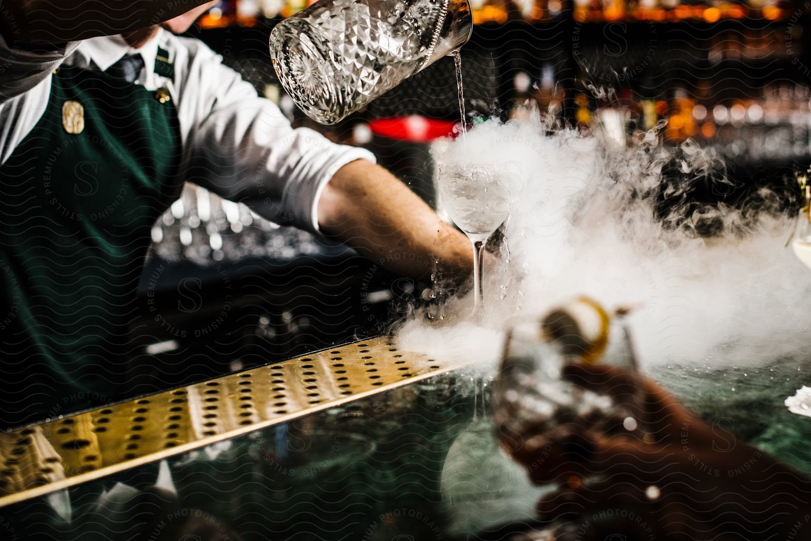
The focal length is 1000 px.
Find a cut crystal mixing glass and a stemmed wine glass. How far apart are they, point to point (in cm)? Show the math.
Cut crystal mixing glass: pixel (366, 44), depth ≈ 76.7 cm
Stemmed wine glass: pixel (474, 207), depth ≈ 80.8 cm
Gap across the image ≈ 15.0 cm
Depth gap = 80.8 - 76.7 = 4.1 cm
Total distance = sqrt(gap across the image^2 + depth gap^2) = sqrt(15.0^2 + 4.1^2) = 15.6 cm
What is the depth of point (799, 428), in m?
0.632
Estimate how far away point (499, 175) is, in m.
0.808
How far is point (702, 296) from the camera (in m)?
0.816
